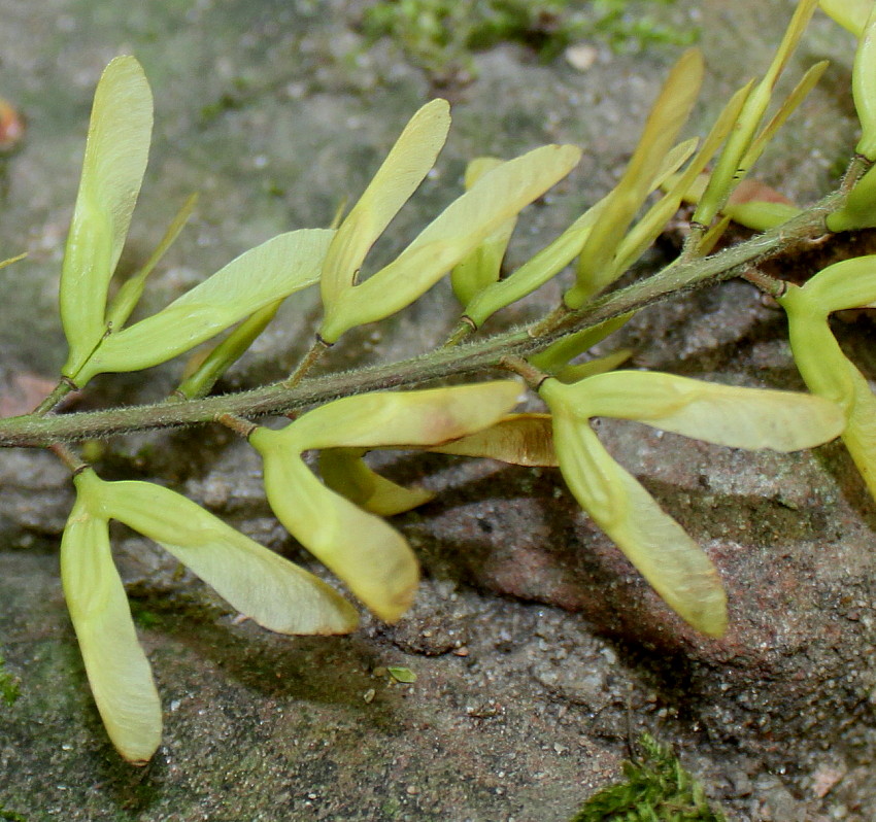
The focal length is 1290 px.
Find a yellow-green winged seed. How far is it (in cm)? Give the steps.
Location: (103, 202)
Edges: (72, 378), (131, 57)
Size in pixels = sqrt((131 - 72)^2 + (378 - 57)^2) = 326 px
Physical size: about 2.5 cm
Distance = focal length * physical size / size in pixels = 1290 * 2.5 / 326 = 9.9 cm
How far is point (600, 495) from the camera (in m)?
0.088
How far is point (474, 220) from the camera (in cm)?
9.0
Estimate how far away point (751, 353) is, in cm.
11.6
